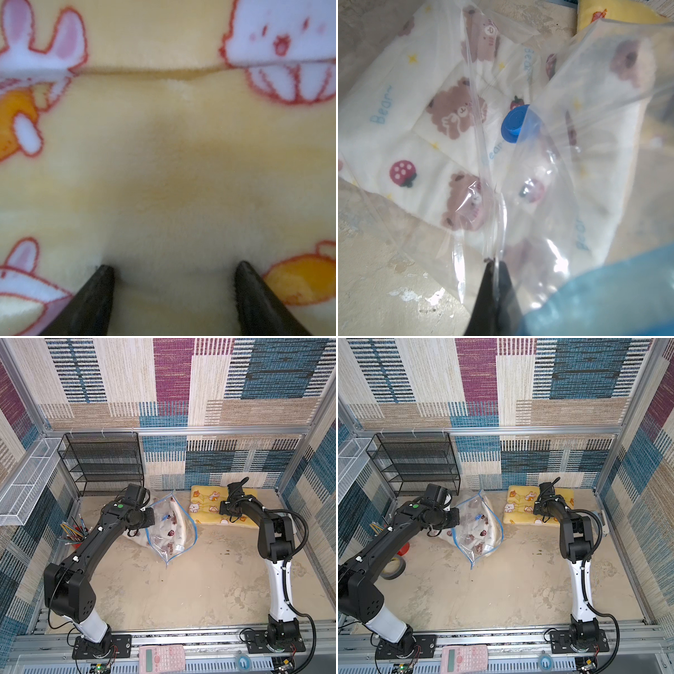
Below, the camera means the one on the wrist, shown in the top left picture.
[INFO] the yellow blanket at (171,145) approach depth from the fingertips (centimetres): 2.7
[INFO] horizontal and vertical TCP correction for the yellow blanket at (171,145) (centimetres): left: 0.3, up: 5.4
